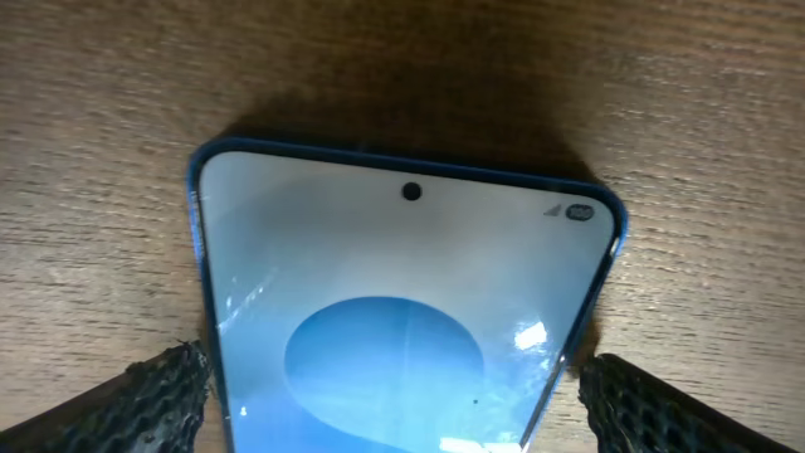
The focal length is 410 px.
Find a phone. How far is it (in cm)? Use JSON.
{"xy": [404, 272], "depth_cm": 7.7}
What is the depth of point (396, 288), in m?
0.08
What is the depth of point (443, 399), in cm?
9.4
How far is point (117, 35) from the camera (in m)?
0.07
